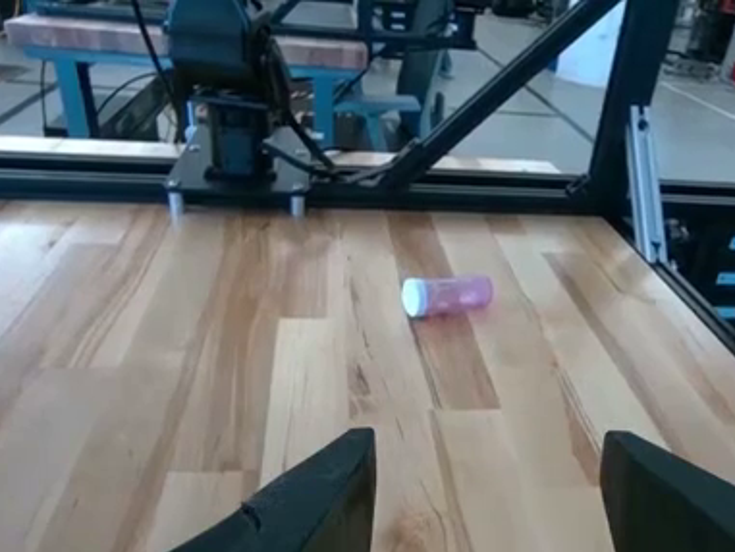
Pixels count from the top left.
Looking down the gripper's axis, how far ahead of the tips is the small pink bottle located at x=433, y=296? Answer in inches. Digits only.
12.8
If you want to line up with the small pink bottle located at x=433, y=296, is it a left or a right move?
left
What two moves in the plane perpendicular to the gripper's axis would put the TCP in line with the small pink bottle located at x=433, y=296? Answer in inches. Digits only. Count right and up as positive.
-0.7, -2.2
